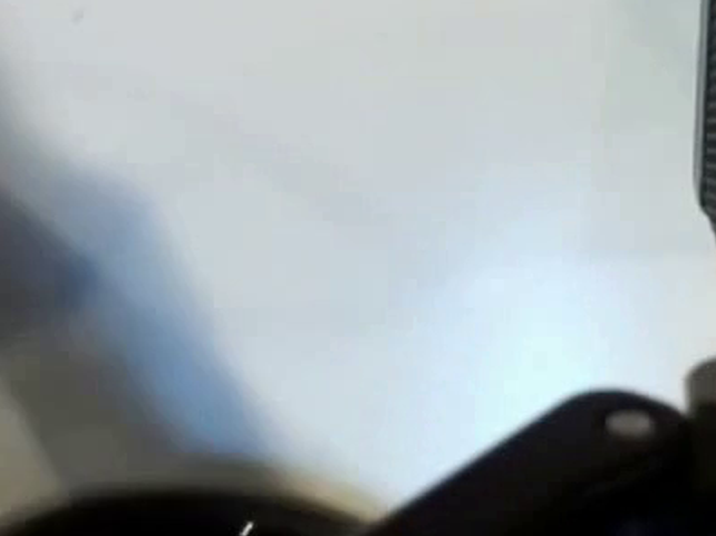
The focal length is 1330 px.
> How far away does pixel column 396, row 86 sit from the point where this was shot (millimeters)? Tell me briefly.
The distance from the camera to pixel column 396, row 86 is 323 millimeters.
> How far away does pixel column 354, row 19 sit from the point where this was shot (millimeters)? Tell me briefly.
The distance from the camera to pixel column 354, row 19 is 314 millimeters.
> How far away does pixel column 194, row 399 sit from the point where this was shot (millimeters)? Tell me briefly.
The distance from the camera to pixel column 194, row 399 is 384 millimeters.
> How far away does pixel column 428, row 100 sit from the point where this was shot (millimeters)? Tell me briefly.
The distance from the camera to pixel column 428, row 100 is 324 millimeters.
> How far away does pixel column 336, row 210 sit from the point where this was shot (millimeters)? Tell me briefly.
The distance from the camera to pixel column 336, row 210 is 345 millimeters.
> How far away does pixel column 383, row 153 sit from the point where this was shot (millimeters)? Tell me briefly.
The distance from the camera to pixel column 383, row 153 is 334 millimeters.
